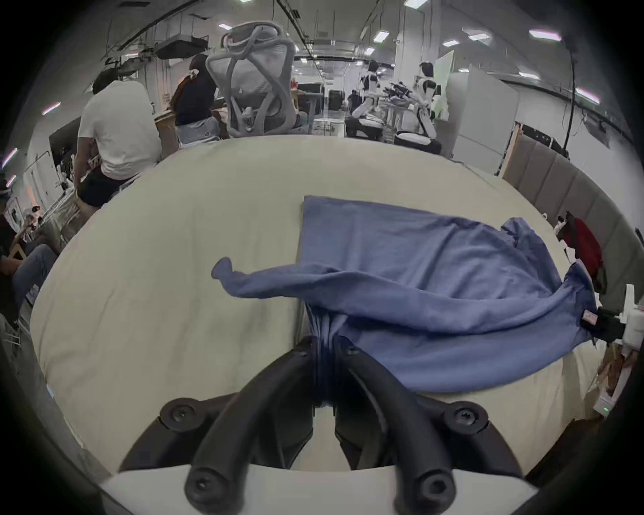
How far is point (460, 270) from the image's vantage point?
200mm

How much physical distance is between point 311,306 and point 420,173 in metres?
0.58

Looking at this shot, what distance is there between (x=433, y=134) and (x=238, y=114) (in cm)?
270.3

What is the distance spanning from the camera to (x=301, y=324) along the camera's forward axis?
179 mm

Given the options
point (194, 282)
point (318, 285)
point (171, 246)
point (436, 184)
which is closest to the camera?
point (318, 285)

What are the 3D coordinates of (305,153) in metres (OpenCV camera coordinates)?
(-0.056, -0.346, 0.568)

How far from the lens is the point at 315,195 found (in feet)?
1.16

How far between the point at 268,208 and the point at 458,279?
0.31 meters

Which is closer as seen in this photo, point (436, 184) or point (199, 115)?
point (436, 184)

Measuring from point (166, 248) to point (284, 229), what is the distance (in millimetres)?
199

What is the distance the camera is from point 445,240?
0.785 feet

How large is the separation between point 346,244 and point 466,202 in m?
0.42

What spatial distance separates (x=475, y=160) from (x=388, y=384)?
355.7cm

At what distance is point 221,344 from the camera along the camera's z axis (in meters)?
0.16

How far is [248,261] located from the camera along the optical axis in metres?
0.23

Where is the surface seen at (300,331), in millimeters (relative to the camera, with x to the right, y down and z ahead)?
(-21, 70, 173)

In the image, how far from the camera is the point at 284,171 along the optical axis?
439 mm

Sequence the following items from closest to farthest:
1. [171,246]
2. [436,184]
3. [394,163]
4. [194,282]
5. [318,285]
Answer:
[318,285] → [194,282] → [171,246] → [436,184] → [394,163]

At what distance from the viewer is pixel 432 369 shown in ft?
0.41

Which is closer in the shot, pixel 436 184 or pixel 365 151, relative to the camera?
pixel 436 184

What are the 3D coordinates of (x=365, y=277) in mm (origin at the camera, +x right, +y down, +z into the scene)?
(36, 17, 157)

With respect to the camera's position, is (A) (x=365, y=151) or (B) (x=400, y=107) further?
(B) (x=400, y=107)

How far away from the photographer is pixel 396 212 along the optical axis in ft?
1.00
